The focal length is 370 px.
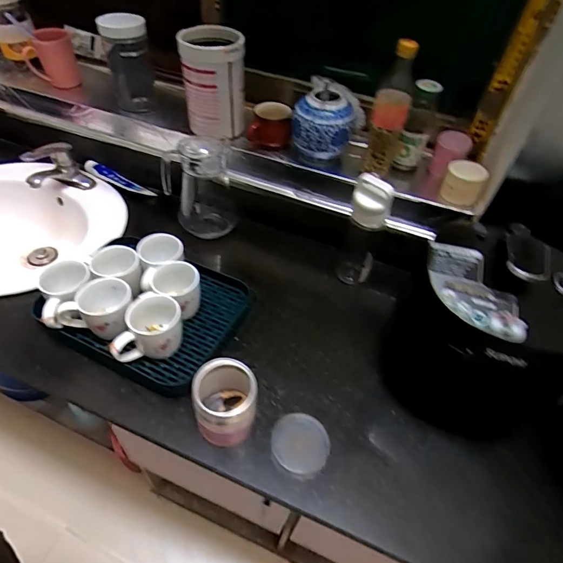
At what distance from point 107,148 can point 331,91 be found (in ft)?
1.853

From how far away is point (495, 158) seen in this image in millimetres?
684

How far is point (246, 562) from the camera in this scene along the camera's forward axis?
101.1 cm

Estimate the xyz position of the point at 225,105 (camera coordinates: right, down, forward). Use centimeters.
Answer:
(-11.6, -36.1, 76.8)

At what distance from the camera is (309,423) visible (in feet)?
1.853

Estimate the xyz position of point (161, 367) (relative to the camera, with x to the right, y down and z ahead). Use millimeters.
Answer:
(-194, 139, 607)

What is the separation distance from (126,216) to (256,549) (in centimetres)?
95.7

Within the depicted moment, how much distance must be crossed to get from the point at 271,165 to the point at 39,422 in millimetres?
1113

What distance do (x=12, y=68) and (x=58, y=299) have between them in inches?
30.79

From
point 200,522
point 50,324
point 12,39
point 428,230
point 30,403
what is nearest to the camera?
point 50,324

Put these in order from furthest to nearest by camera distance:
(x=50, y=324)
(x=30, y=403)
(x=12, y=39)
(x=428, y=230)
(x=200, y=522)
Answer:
(x=30, y=403) > (x=200, y=522) > (x=12, y=39) > (x=428, y=230) > (x=50, y=324)

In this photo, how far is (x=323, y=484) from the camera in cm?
51.8

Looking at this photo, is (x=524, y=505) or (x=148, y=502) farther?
(x=148, y=502)

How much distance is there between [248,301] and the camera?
701 mm

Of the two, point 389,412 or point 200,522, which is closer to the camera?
point 389,412

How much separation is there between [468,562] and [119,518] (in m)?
0.952

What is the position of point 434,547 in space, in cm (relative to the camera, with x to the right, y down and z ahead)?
(19.8, 34.4, 48.6)

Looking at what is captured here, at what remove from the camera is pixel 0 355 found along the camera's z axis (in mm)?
618

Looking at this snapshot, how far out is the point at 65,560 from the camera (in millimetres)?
955

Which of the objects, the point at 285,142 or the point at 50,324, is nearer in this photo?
the point at 50,324

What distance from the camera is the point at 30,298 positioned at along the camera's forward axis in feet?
2.307

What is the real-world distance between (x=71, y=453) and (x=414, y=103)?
130.6 cm

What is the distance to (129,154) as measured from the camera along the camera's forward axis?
92.0cm
